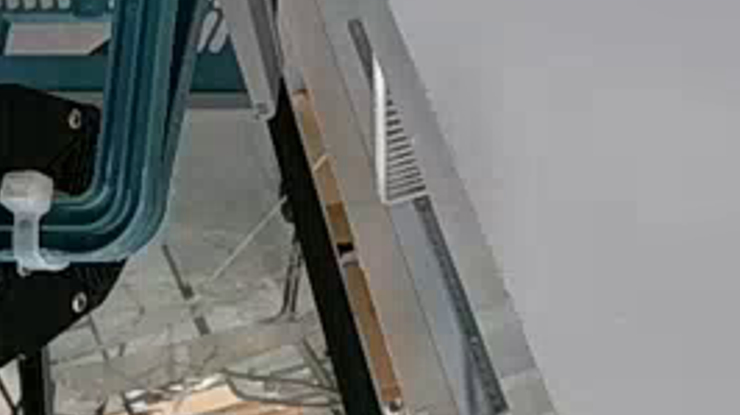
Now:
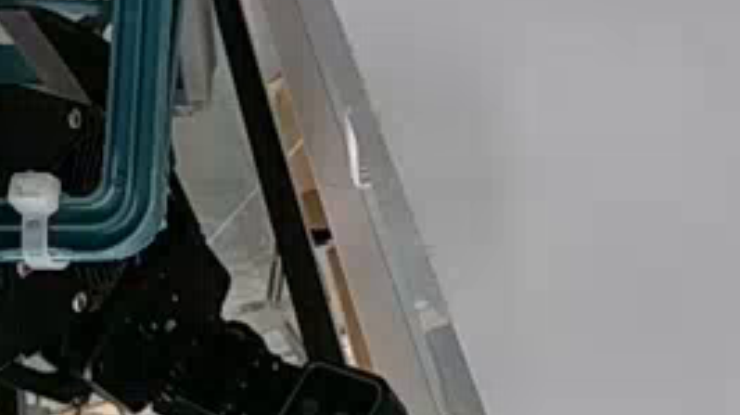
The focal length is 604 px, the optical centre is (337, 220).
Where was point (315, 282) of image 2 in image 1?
[341, 296]
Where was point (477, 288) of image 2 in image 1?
[541, 294]
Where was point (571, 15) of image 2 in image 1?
[622, 44]
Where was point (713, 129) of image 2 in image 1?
out of view
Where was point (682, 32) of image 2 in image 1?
[726, 60]
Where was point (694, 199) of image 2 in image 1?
out of view
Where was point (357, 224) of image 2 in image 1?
[381, 236]
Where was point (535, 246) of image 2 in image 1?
[594, 256]
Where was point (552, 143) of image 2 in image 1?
[607, 162]
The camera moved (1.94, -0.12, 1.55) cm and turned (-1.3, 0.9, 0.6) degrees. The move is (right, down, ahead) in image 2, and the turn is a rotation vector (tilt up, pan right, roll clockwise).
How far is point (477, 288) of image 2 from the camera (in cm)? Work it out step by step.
In image 1: (541, 294)
Lens distortion: small
Corrected for the turn = (541, 294) rotated by (1.3, -0.9, -0.6) degrees = (531, 278)
Parallax in x = 531 - 477 = 54 px
Pixels from centre = 531 - 337 = 194 px
Depth = (focal length * move right - pixels from centre * move ahead) / parallax = (604 * 1.94 - 194 * 1.55) / 54 = (1171.76 - 300.7) / 54 = 871.06 / 54 = 16.1 cm
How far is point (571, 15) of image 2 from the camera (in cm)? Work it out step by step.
In image 1: (622, 44)
Lens distortion: small
Corrected for the turn = (622, 44) rotated by (1.3, -0.9, -0.6) degrees = (610, 27)
Parallax in x = 610 - 571 = 39 px
Pixels from centre = 610 - 337 = 273 px
Depth = (focal length * move right - pixels from centre * move ahead) / parallax = (604 * 1.94 - 273 * 1.55) / 39 = (1171.76 - 423.15) / 39 = 748.61 / 39 = 19.2 cm
